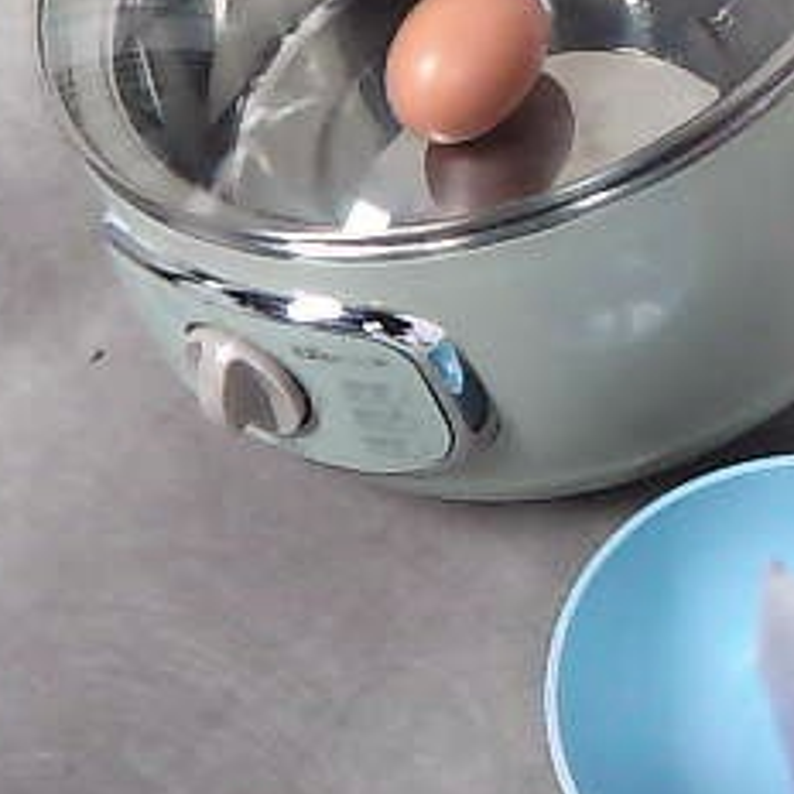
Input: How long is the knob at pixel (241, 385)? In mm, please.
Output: 38 mm
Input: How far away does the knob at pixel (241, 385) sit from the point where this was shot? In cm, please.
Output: 40.1 cm
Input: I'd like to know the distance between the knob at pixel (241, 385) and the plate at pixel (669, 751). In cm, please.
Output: 14.0 cm
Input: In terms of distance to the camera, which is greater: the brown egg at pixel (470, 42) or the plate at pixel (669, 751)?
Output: The brown egg
